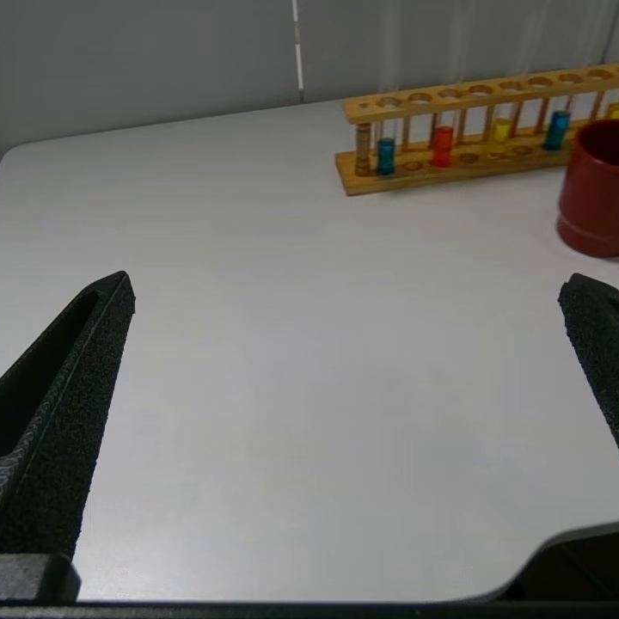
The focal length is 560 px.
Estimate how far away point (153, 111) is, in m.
0.706
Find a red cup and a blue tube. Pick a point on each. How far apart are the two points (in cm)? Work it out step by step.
Red cup: pixel (611, 179), depth ≈ 42.0 cm
Blue tube: pixel (561, 117), depth ≈ 55.5 cm
Offset across the image ≈ 9.7 cm
Depth offset = 55.5 − 42.0 = 13.5 cm
Straight-line distance = √(offset across the image² + depth offset²) = √(9.7² + 13.5²) = 16.6 cm
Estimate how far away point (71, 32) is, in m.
0.624
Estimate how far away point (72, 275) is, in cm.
49.7
